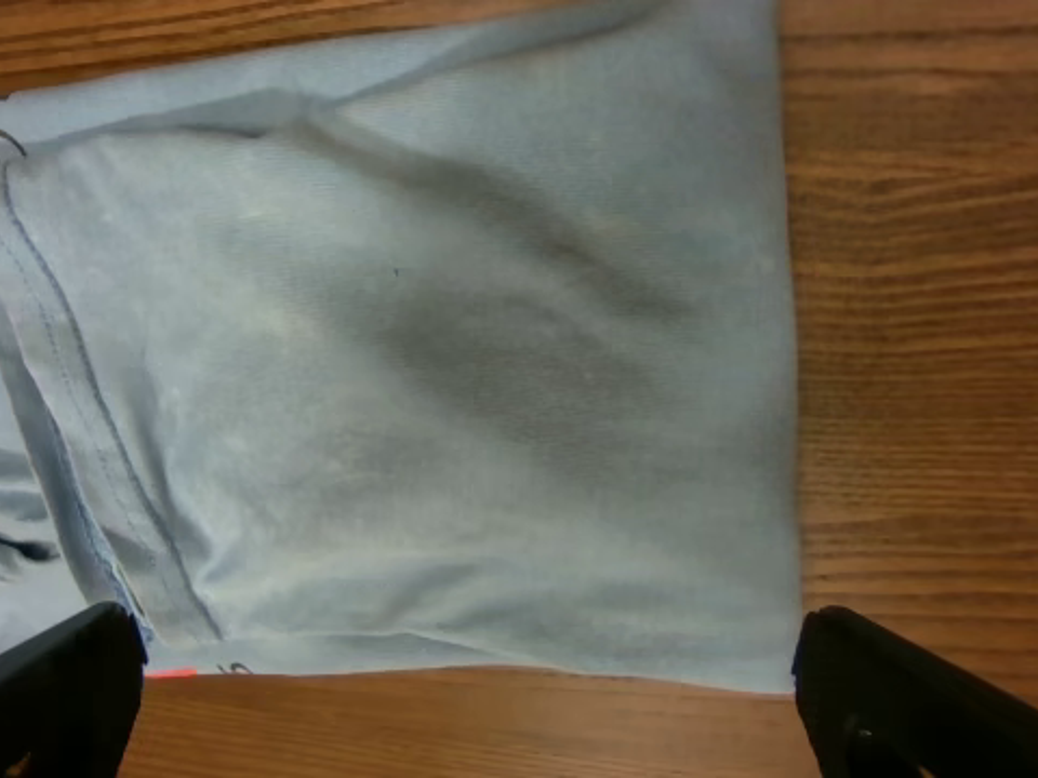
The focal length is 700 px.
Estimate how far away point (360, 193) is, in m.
0.183
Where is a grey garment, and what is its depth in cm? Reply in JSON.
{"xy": [390, 316], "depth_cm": 19.6}
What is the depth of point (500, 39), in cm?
16.1
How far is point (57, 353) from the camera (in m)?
0.219
